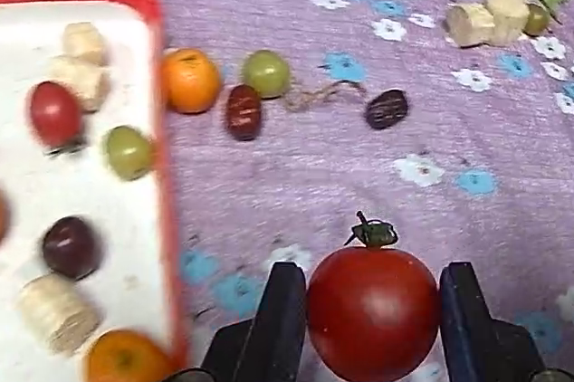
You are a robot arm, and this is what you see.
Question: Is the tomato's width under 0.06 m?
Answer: Yes.

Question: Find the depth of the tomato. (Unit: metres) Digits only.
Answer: 0.114

